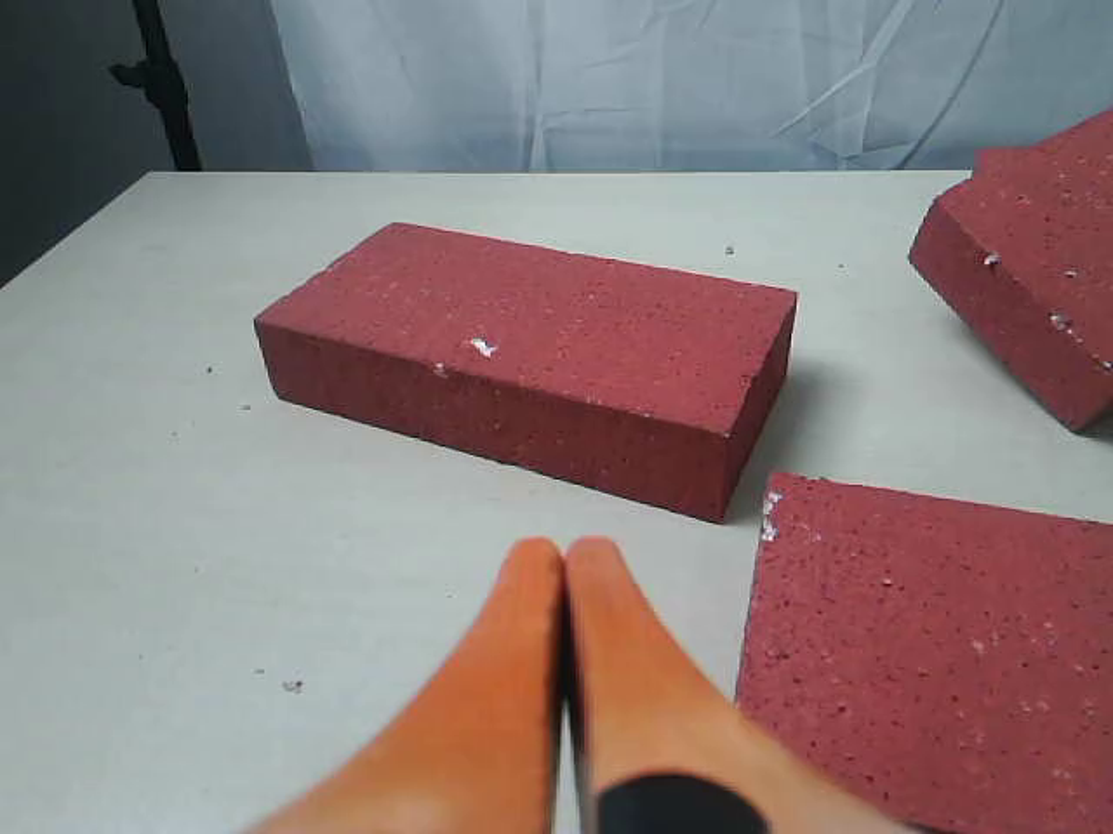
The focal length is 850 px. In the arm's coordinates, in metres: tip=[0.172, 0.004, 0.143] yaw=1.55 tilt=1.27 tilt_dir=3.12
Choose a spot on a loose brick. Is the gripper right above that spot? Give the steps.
Loose brick: at (531, 357)
Where the gripper would land: below the picture
Offset right in the picture ~ -0.012 m
Offset up in the picture ~ 0.231 m
Picture right, in the arm's axes = (cos(yaw), sin(yaw)) = (cos(1.55), sin(1.55)) = (0.021, 1.000)
Picture up, in the arm's axes = (-sin(yaw), cos(yaw)) = (-1.000, 0.021)
Move = offset right * picture right + offset up * picture up = -0.012 * (0.021, 1.000) + 0.231 * (-1.000, 0.021) = (-0.231, -0.007) m
New position = tip + move = (0.172, 0.004) + (-0.231, -0.007) = (-0.059, -0.003) m
Length of the move = sqrt((-0.231)**2 + (-0.007)**2) = 0.231 m
Lined up (within 0.02 m)? 0.231 >= 0.02, so no
